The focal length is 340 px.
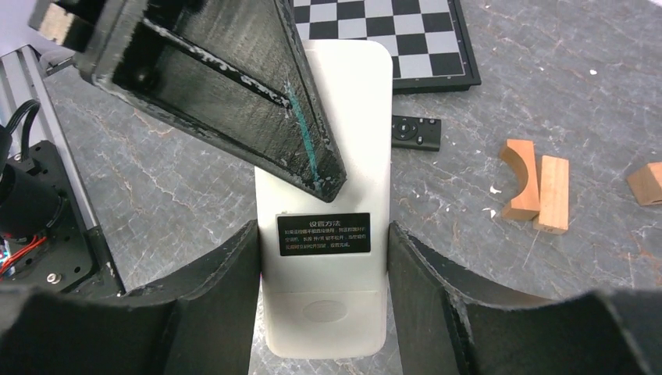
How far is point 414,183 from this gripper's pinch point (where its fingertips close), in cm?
21.7

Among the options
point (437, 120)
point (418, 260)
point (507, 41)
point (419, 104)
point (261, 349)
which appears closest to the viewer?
point (418, 260)

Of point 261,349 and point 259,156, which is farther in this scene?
point 261,349

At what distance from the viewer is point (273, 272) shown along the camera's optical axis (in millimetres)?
137

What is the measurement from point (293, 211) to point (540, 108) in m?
0.359

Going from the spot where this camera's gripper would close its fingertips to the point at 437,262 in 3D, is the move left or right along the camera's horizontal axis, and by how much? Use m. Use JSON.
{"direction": "right", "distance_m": 0.032}

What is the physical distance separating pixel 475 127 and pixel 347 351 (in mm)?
304

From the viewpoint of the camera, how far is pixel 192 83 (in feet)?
0.352

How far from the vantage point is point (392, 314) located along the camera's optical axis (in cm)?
29.3

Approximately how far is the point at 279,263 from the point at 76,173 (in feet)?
1.249

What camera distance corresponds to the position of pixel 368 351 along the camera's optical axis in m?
0.145

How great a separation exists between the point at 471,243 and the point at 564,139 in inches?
6.27

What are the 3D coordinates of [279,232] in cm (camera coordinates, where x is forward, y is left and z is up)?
(13.3, 2.0, -1.7)

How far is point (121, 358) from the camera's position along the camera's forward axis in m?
0.050

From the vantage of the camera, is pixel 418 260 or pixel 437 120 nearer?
pixel 418 260

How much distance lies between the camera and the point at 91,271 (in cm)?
32.9

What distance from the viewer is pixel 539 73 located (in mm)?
393

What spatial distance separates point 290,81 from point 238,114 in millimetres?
21

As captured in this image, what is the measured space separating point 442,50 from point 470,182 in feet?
0.546

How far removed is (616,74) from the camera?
0.383 metres

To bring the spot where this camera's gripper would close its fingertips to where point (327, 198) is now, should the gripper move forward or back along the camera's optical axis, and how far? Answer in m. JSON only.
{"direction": "back", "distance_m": 0.027}

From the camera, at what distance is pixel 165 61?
0.341 feet

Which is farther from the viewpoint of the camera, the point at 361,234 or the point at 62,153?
the point at 62,153

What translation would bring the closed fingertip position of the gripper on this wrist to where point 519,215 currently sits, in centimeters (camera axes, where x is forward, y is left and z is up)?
(16.0, -17.7, -0.8)

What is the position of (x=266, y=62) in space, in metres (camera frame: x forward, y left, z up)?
(0.111, 0.021, 0.042)

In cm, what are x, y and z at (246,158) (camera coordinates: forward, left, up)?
(11.4, 2.8, 1.0)

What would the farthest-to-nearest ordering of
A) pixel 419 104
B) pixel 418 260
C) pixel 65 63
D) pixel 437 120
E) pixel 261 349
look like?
pixel 65 63 → pixel 419 104 → pixel 437 120 → pixel 261 349 → pixel 418 260
